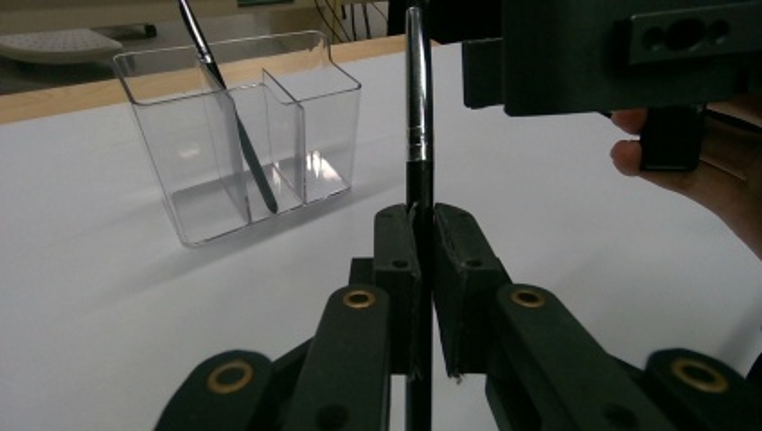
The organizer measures 12.9 centimetres across.
